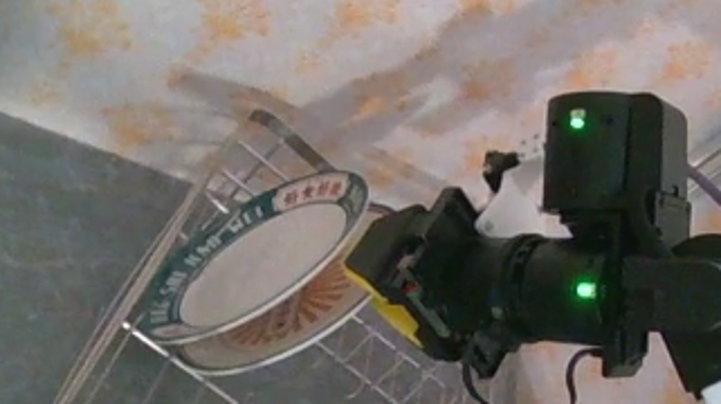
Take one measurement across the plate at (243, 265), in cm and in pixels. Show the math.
Real size ≈ 17.9 cm
Opposite edges: (144, 331), (365, 184)
Size in the image = √((365 − 144)² + (331 − 184)²) = 265 px
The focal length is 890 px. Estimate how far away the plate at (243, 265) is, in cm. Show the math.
Depth = focal length × real size ÷ size in the image = 890 × 17.9 ÷ 265 = 60.1 cm
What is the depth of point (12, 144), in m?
0.62
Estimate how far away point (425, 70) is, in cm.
71.6
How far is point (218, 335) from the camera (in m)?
0.59
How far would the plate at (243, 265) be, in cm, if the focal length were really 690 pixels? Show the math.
Depth = focal length × real size ÷ size in the image = 690 × 17.9 ÷ 265 = 46.6 cm
